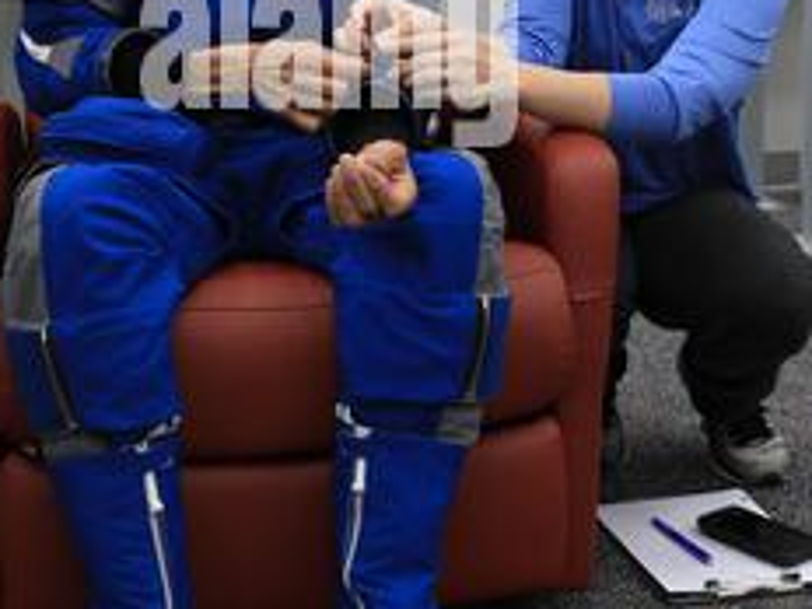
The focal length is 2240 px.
**4 m: is pixel 173,57 farther than that from the camera?
a. No
b. Yes**
a

**How far from the camera would you say the clipboard on floor is?
a. 5.04 m
b. 2.61 m**
b

**How far is the woman in blue spacesuit at 225,190 from where the picture was taken?
a. 3.49 m
b. 2.43 m
c. 1.69 m**
b

**Is the camera more than 5 m away from the black trousers?
a. Yes
b. No**
b

**What's the depth to pixel 225,169?
a. 2.43 m
b. 4.32 m**
a

